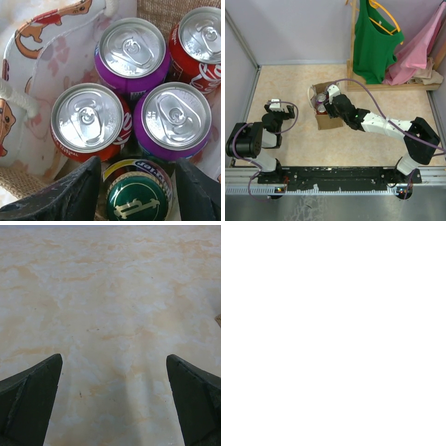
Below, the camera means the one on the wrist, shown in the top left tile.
* **the green-capped bottle @ <137, 206> depth estimate (m):** 0.143
